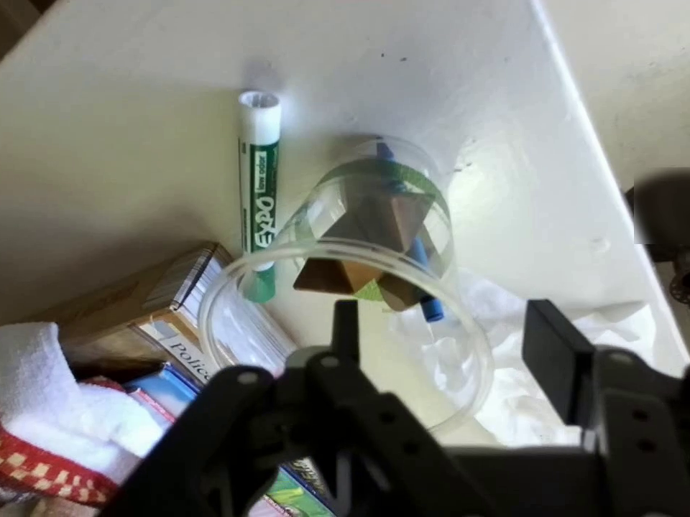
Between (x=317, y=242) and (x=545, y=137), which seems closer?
(x=317, y=242)

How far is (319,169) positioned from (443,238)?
0.249 feet

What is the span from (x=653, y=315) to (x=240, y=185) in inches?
8.87

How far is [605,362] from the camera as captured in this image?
4.80 inches

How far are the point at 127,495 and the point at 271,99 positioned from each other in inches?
7.37

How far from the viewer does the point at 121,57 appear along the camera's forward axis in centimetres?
23.5

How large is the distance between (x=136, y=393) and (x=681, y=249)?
0.45 m

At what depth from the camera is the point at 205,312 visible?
273mm

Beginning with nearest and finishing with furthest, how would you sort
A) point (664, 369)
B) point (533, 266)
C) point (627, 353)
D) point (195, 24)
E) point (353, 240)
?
point (627, 353) < point (353, 240) < point (195, 24) < point (533, 266) < point (664, 369)

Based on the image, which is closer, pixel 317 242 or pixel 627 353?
pixel 627 353

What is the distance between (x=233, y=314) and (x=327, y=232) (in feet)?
0.41

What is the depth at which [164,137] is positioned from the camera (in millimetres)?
260

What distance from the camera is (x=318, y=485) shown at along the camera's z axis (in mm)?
353

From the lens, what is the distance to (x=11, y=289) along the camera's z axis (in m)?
0.36

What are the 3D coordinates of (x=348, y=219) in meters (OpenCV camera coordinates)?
(0.001, -0.015, 0.200)

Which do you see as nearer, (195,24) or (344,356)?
(344,356)

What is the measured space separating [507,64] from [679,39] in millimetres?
272

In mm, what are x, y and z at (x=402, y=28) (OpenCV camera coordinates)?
(22, -90, 207)

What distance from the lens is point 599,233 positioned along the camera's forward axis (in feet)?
0.83

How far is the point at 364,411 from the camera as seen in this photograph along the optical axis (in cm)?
9.7

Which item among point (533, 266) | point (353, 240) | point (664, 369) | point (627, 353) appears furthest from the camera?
point (664, 369)

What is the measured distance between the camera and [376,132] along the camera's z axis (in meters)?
0.24

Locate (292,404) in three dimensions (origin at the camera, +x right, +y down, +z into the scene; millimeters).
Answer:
(-11, 32, 116)
